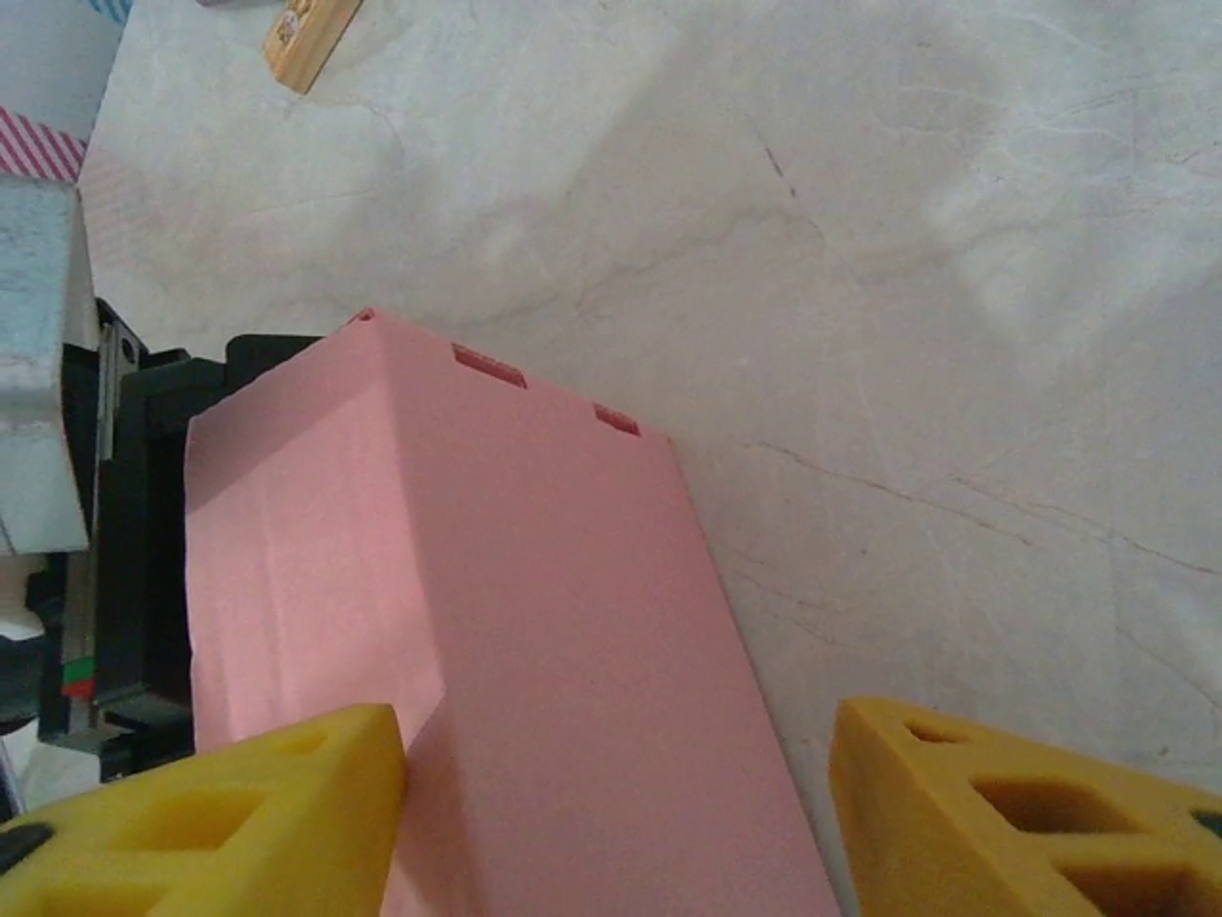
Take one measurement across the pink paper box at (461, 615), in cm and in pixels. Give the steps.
Actual size ≈ 11.2 cm
Edges: (191, 615), (730, 615)
Size in pixels = 730 − 191 = 539 px
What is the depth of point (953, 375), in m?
0.161
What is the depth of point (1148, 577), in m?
0.137
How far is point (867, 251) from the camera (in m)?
0.176
